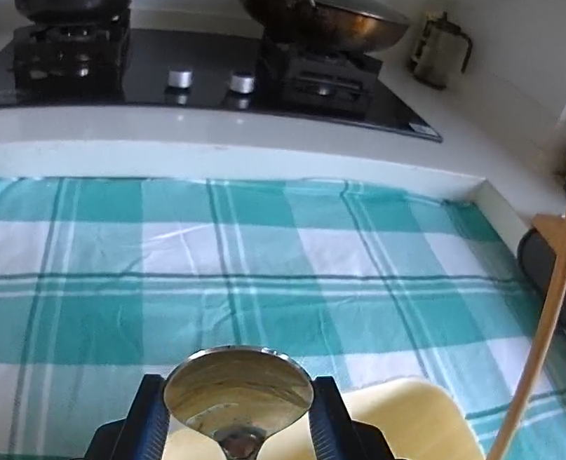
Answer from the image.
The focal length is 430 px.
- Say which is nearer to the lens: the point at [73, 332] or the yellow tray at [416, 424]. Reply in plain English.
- The yellow tray at [416, 424] is closer.
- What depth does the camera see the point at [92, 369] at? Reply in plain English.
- The camera is 29 cm from the point at [92, 369].
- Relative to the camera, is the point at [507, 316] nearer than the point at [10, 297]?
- no
